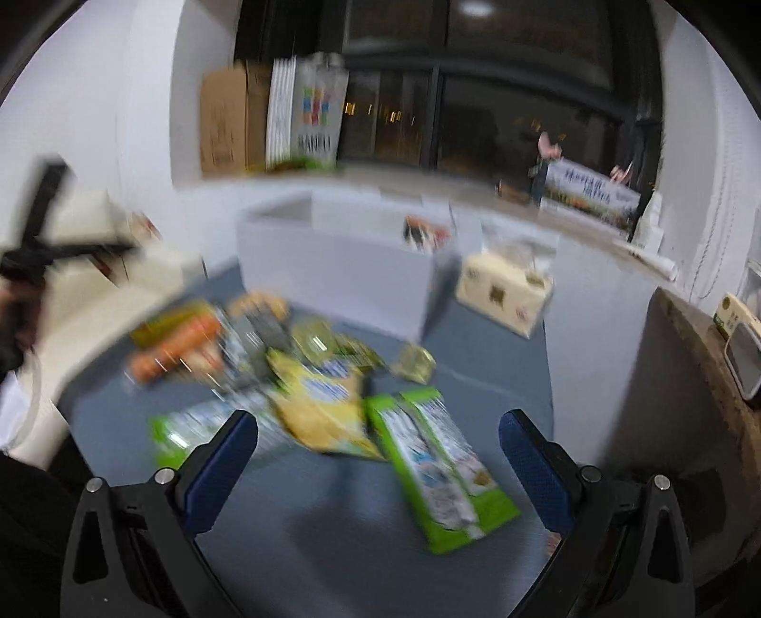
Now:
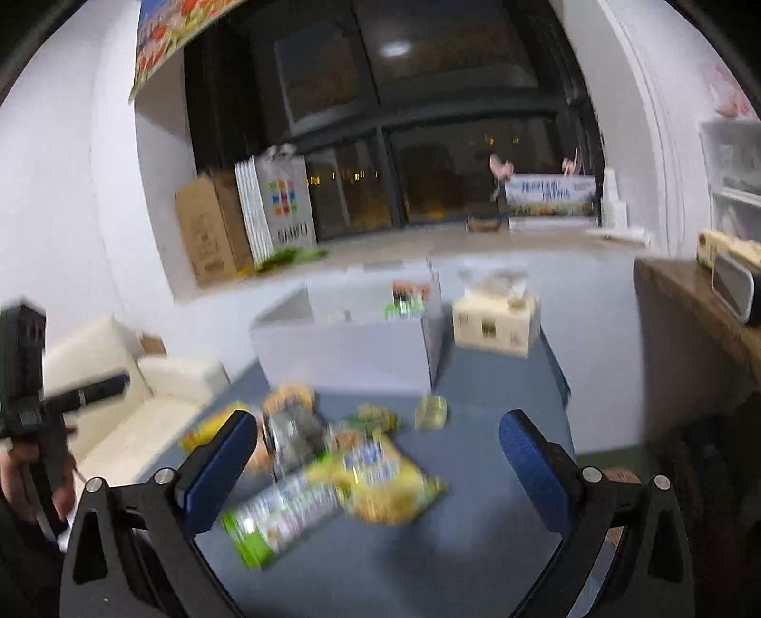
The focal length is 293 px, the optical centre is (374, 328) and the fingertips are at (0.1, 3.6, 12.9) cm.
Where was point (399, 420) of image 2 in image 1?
[377, 360]
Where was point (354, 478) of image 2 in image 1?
[314, 417]
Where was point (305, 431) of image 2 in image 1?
[268, 348]
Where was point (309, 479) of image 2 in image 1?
[261, 403]
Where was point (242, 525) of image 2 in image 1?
[170, 438]
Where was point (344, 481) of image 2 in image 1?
[301, 417]
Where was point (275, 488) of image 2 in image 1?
[218, 405]
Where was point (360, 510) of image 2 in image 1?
[312, 449]
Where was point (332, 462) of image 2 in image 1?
[291, 390]
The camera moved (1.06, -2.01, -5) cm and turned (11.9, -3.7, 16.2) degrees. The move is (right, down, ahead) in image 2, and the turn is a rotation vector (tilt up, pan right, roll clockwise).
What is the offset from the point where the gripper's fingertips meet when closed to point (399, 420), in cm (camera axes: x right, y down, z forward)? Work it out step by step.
Same point in image 1: (377, 360)
Lens distortion: small
With the camera's turn undone = (377, 360) rotated by (-11.9, 3.7, -16.2) degrees = (414, 418)
Shift in x = 414 - 399 = 15 px
Pixels from centre = 414 - 374 = 40 px
Depth = (focal length * move right - pixels from centre * move ahead) / shift = (293 * 1.06 - 40 * (-5)) / 15 = (310.58 - (-200)) / 15 = 510.58 / 15 = 34.0 cm
Right of the camera ≈ 2.9 cm
Down from the camera ≈ 11.0 cm
From the fingertips = (right, down, depth) - fingertips = (2.9, 11.0, 34.0) - (0.1, 3.6, 12.9) = (2.8, 7.4, 21.1) cm
If I closed now, would that point be between the fingertips? no
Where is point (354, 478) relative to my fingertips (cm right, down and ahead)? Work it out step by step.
Same point in image 1: (314, 417)
Lens distortion: too large to triangulate
Depth by eye ≈ 23.9 cm
Right of the camera ≈ -1.8 cm
Down from the camera ≈ 13.5 cm
From the fingertips = (right, down, depth) - fingertips = (-1.8, 13.5, 23.9) - (0.1, 3.6, 12.9) = (-1.9, 9.9, 11.0) cm
If I closed now, would that point be between the fingertips? no
